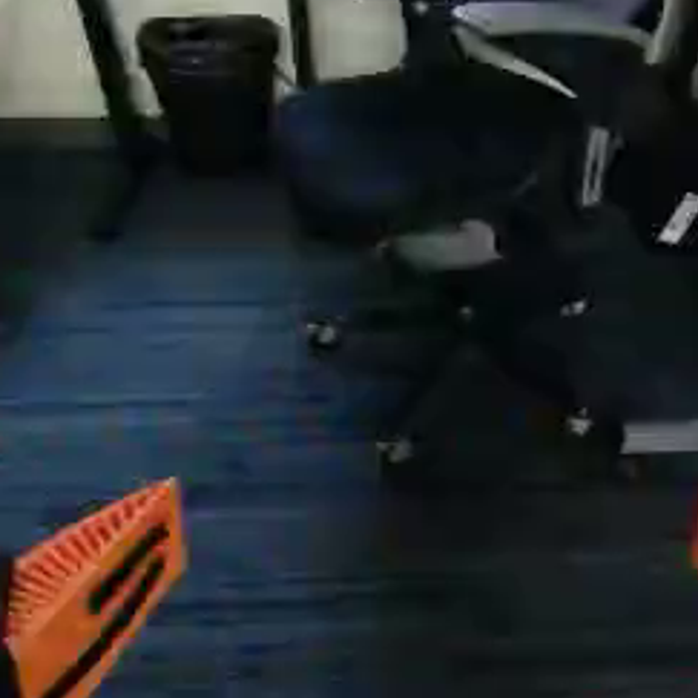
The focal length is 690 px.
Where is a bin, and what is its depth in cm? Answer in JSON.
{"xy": [213, 81], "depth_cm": 194.9}
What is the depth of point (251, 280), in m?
1.738
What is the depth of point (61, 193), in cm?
205.1
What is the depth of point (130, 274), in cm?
174.7
